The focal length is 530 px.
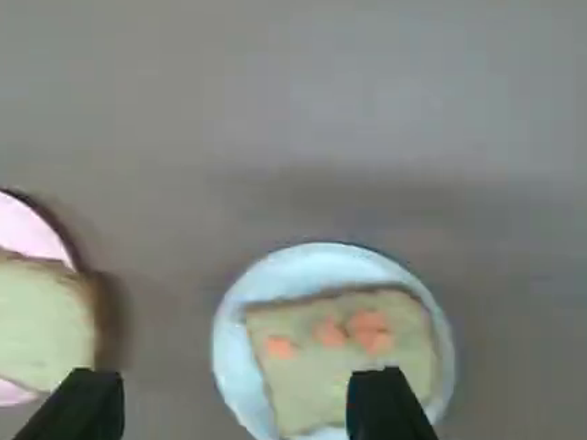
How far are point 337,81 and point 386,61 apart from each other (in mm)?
39

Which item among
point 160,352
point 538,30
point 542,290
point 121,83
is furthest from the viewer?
point 160,352

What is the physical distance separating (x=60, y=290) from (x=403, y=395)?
0.361 m

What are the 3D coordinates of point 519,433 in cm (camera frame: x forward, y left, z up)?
(41.8, -17.6, -16.7)

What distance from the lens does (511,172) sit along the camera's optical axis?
15.43 inches

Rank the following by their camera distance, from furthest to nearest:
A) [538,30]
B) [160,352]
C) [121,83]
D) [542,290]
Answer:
[160,352]
[121,83]
[542,290]
[538,30]

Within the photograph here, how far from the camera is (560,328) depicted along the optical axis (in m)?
0.402

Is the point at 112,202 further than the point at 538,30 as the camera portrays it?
Yes

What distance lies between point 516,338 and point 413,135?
0.571 ft

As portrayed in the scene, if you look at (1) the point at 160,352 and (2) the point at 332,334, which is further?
(1) the point at 160,352

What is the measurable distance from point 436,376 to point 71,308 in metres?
0.287

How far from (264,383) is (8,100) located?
0.328 metres

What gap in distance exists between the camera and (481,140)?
392 mm

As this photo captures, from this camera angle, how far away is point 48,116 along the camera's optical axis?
17.51 inches

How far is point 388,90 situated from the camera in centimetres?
39.7

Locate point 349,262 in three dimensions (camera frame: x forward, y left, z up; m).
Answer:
(0.412, -0.043, -0.033)

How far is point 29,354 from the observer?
0.432 metres

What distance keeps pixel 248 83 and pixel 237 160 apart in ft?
0.200

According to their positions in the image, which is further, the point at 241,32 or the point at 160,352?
the point at 160,352

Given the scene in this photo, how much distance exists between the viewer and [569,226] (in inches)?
15.39

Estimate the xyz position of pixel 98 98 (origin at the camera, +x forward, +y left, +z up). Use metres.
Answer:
(0.435, 0.164, 0.102)

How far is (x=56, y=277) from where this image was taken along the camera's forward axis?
416mm

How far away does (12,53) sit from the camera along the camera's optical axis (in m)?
0.442
